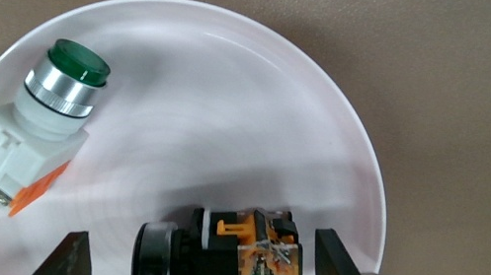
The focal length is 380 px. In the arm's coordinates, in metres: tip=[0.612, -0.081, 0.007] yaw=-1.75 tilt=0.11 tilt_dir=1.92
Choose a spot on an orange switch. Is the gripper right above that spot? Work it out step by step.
Orange switch: at (219, 270)
Spot straight below the gripper: (202, 236)
Offset right in the image ≈ 0.009 m
Offset up in the image ≈ -0.004 m
Image right, in the arm's axes = (cos(yaw), sin(yaw)) = (cos(-1.75), sin(-1.75)) = (-0.178, -0.984)
Image up, in the arm's axes = (-sin(yaw), cos(yaw)) = (0.984, -0.178)
Move = offset right · image right + offset up · image up = 0.009 · (-0.178, -0.984) + (-0.004) · (0.984, -0.178) = (-0.006, -0.008) m
New position = tip + move = (0.612, -0.081) + (-0.006, -0.008) = (0.606, -0.089) m
Distance to move = √((-0.006)² + (-0.008)²) = 0.010 m
Lined up (within 0.02 m)? 0.010 < 0.02, so yes
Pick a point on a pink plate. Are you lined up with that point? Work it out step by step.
Pink plate: at (226, 106)
Spot straight below the gripper: (202, 236)
Offset right in the image ≈ 0.010 m
Offset up in the image ≈ 0.056 m
Image right, in the arm's axes = (cos(yaw), sin(yaw)) = (cos(-1.75), sin(-1.75)) = (-0.178, -0.984)
Image up, in the arm's axes = (-sin(yaw), cos(yaw)) = (0.984, -0.178)
Move = offset right · image right + offset up · image up = 0.010 · (-0.178, -0.984) + 0.056 · (0.984, -0.178) = (0.053, -0.020) m
New position = tip + move = (0.612, -0.081) + (0.053, -0.020) = (0.665, -0.101) m
Distance to move = √(0.053² + (-0.020)²) = 0.057 m
Lined up (within 0.02 m)? 0.057 ≥ 0.02, so no
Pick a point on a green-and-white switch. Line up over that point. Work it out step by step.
Green-and-white switch: at (28, 136)
Spot straight below the gripper: (202, 236)
Offset right in the image ≈ -0.061 m
Offset up in the image ≈ 0.050 m
Image right, in the arm's axes = (cos(yaw), sin(yaw)) = (cos(-1.75), sin(-1.75)) = (-0.178, -0.984)
Image up, in the arm's axes = (-sin(yaw), cos(yaw)) = (0.984, -0.178)
Move = offset right · image right + offset up · image up = -0.061 · (-0.178, -0.984) + 0.050 · (0.984, -0.178) = (0.060, 0.051) m
New position = tip + move = (0.612, -0.081) + (0.060, 0.051) = (0.672, -0.030) m
Distance to move = √(0.060² + 0.051²) = 0.079 m
Lined up before moving (within 0.02 m)? 0.079 ≥ 0.02, so no
